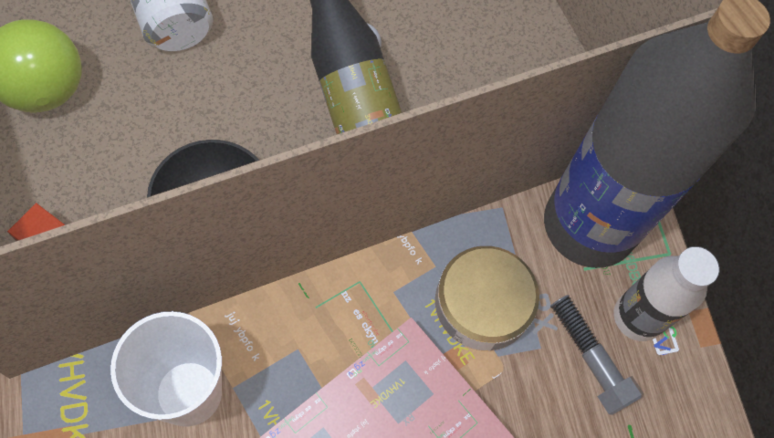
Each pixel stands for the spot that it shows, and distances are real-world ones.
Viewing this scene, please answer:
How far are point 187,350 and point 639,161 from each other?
0.373 m

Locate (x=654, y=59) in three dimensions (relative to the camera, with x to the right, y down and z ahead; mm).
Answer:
(171, -102, 542)

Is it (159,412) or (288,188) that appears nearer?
(288,188)

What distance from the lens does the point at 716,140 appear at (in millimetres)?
544

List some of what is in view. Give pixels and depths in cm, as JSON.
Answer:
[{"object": "bolt", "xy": [597, 359], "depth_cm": 70.0}]

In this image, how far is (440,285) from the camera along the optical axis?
0.708m

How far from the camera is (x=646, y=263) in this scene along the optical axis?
76.3 cm

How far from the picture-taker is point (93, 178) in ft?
2.489

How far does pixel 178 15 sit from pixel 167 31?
22 mm

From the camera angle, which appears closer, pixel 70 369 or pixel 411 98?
pixel 70 369

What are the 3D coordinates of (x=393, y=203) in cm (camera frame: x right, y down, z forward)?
(0.5, -1.2, 68.1)

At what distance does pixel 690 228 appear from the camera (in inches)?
42.28

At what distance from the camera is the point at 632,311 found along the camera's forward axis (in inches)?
27.61

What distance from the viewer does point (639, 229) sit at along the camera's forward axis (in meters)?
0.676

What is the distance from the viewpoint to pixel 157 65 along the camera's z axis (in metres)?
0.808

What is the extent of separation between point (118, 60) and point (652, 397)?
22.60 inches

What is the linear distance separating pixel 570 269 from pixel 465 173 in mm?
148

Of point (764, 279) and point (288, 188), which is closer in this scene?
point (288, 188)
